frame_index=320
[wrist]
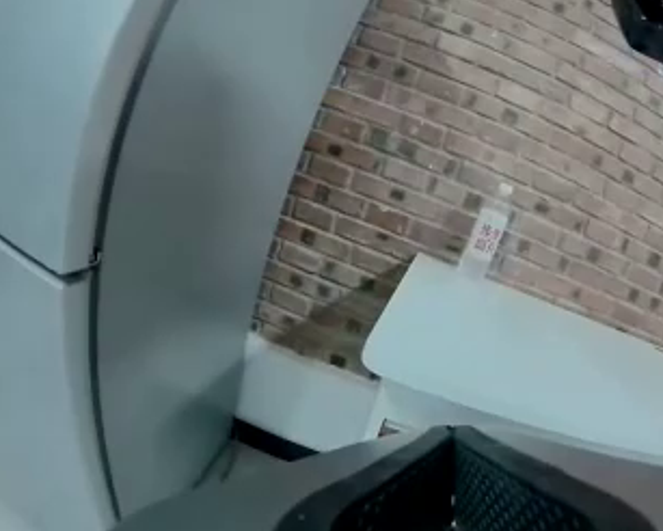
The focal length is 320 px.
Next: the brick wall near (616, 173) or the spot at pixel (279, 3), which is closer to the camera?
The spot at pixel (279, 3)
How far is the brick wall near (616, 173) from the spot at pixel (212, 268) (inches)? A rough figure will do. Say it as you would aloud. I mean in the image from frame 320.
Thirty-seven inches
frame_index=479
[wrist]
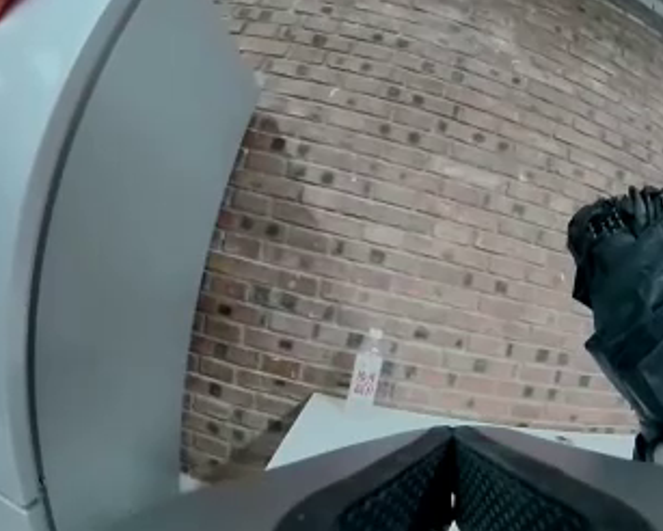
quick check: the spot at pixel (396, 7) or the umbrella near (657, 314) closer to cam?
The umbrella near (657, 314)
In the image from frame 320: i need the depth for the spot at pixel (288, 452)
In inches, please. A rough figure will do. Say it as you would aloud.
Thirty-eight inches
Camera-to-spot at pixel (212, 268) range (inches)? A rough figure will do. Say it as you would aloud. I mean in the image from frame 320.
Twenty-four inches
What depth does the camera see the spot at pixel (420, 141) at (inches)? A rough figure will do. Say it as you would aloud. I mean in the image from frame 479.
Thirty-four inches
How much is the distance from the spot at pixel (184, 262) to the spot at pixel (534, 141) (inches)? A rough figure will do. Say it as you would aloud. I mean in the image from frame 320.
Thirty inches
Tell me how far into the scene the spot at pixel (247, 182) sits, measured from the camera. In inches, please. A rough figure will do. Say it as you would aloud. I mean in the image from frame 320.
Twenty-three inches
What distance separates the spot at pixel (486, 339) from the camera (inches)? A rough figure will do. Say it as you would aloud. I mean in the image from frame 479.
Thirty-two inches
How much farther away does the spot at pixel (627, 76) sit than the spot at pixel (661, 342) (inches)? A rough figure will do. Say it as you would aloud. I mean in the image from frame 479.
Twenty-five inches
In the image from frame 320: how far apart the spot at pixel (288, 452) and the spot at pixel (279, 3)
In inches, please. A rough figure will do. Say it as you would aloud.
Forty-three inches
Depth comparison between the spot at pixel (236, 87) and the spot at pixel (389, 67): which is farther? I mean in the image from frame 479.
The spot at pixel (389, 67)
